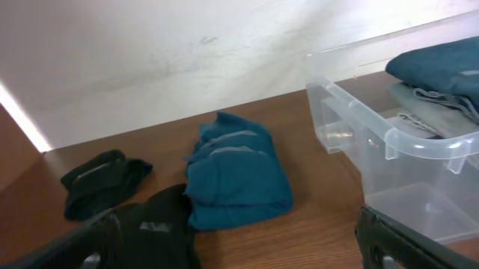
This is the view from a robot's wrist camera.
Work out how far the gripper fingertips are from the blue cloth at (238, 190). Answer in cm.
18.3 cm

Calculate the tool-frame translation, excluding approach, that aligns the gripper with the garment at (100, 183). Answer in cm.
22.6 cm to the left, 16.9 cm down

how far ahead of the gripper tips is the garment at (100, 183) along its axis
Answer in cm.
24.3 cm

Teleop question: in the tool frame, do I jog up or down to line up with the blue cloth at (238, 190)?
down

